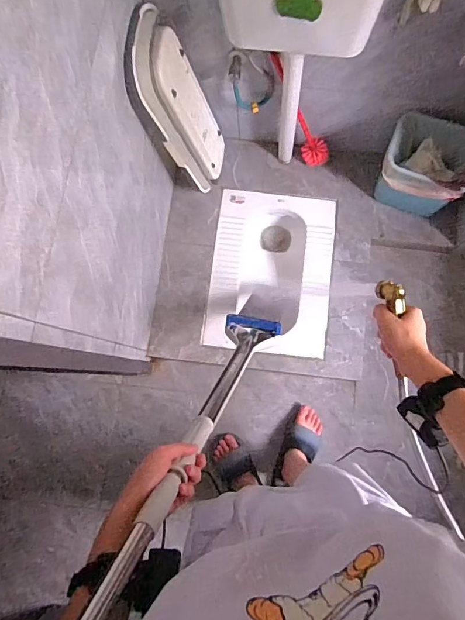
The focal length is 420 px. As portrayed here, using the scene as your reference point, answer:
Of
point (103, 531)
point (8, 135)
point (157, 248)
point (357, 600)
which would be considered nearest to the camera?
point (357, 600)

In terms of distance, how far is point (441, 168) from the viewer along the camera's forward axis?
4.069ft

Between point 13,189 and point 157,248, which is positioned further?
point 157,248

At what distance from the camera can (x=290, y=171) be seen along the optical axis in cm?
146.9

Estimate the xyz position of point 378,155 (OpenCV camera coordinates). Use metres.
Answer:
(0.497, -0.528, 1.351)

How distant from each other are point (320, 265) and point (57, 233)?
905mm

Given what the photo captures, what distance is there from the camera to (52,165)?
2.274 feet

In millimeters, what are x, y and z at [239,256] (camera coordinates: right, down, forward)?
(32, -194, 1450)

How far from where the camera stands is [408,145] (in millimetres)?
1260

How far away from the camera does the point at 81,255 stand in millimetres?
842

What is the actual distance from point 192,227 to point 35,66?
839 mm

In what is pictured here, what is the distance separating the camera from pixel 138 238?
1.178m

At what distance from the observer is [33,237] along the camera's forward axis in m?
0.672

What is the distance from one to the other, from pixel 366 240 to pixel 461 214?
12.41 inches

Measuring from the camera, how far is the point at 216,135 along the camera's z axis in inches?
52.64

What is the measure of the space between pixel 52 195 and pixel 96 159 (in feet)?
0.596

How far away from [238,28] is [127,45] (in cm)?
24.9

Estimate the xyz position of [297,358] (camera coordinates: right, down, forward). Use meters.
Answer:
(0.223, 0.154, 1.377)

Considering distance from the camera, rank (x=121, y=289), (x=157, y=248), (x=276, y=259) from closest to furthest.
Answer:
(x=121, y=289), (x=157, y=248), (x=276, y=259)

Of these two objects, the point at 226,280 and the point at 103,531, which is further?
the point at 226,280

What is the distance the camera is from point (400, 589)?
25.8cm

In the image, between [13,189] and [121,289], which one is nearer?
[13,189]

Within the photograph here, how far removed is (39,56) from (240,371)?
64.0 cm
